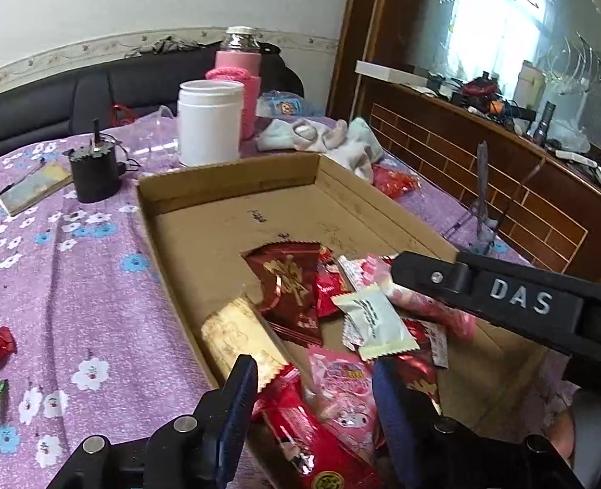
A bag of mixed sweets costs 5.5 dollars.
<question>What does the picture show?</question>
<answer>A black gripper reaches over an open cardboard box of wrapped snacks on a purple floral cloth, with a white jar and a pink bottle behind it.</answer>
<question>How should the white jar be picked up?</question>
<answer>Grip its sides and keep it upright.</answer>
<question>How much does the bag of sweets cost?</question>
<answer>5.5 dollars</answer>
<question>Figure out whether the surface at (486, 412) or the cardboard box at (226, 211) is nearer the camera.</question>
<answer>The surface at (486, 412) is closer to the camera.</answer>
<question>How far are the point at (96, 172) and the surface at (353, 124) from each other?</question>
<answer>345 millimetres or so.</answer>
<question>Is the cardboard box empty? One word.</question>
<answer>No</answer>
